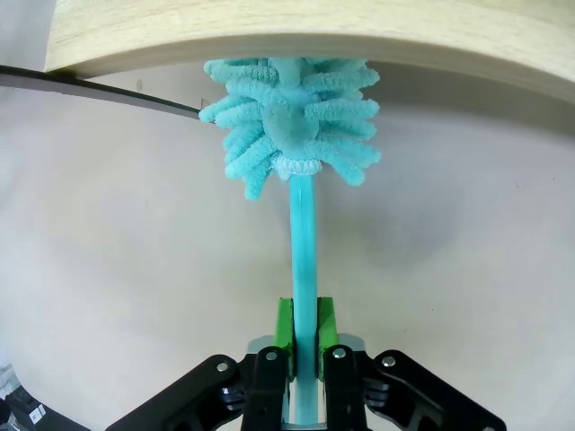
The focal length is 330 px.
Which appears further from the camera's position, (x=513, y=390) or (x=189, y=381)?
(x=513, y=390)

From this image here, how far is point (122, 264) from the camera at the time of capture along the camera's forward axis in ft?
0.847

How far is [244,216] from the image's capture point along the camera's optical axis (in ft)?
0.756

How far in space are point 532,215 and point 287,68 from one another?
0.211 metres

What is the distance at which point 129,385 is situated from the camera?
0.293 metres

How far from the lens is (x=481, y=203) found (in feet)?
0.660

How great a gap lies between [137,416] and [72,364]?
337mm

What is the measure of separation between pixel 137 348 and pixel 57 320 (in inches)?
4.64

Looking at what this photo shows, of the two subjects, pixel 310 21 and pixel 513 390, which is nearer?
pixel 310 21

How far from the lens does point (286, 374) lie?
0.096m

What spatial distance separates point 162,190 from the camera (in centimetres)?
23.7

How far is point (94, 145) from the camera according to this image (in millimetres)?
239

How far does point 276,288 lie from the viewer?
9.39 inches

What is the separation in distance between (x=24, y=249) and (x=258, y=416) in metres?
0.354

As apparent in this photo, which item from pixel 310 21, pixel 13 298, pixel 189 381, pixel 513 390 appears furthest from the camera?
pixel 13 298

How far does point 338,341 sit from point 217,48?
10.5 cm

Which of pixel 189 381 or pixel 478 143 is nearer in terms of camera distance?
pixel 189 381

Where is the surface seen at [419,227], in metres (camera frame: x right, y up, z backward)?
(0.091, -0.003, -0.212)

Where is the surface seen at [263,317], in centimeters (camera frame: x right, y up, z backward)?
(-1.8, -7.4, -24.6)

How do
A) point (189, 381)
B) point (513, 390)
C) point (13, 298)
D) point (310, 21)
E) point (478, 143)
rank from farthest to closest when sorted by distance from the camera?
1. point (13, 298)
2. point (513, 390)
3. point (478, 143)
4. point (189, 381)
5. point (310, 21)

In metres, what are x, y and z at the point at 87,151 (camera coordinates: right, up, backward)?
(-0.173, 0.062, -0.241)

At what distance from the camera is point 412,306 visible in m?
0.225

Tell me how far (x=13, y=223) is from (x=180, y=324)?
0.787 ft
